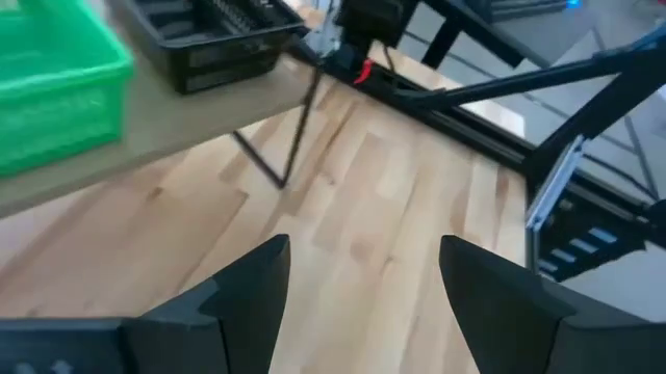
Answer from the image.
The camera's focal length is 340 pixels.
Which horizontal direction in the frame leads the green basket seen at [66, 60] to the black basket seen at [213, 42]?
right
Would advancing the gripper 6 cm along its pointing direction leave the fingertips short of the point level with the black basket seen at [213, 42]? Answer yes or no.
yes
